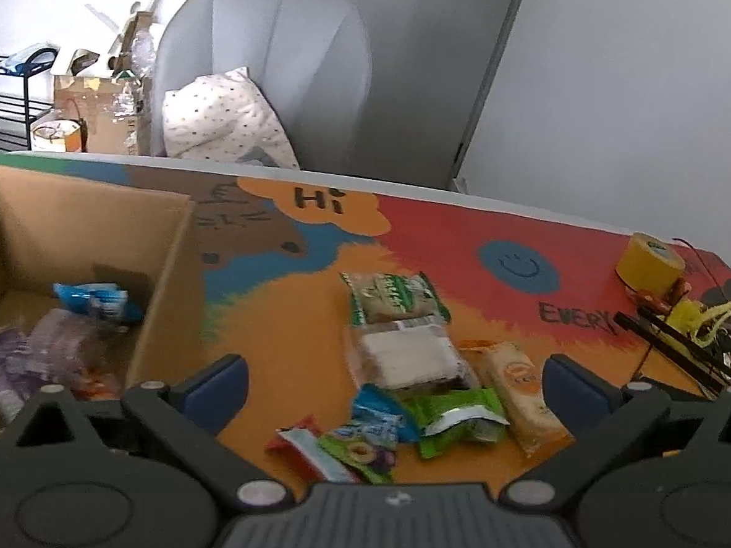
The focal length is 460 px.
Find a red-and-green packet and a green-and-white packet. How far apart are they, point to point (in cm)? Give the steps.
Red-and-green packet: at (328, 448), depth ≈ 23.3 cm
Green-and-white packet: at (396, 295), depth ≈ 35.4 cm
Gap across the image ≈ 8.2 cm
Depth gap = 35.4 - 23.3 = 12.1 cm
Distance = √(gap across the image² + depth gap²) = √(8.2² + 12.1²) = 14.6 cm
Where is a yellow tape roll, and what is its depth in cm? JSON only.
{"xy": [649, 261], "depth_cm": 49.0}
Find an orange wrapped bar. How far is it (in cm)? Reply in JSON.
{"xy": [519, 392], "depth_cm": 30.0}
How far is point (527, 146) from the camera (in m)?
1.62
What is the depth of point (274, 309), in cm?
33.7
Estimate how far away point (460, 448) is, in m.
0.28
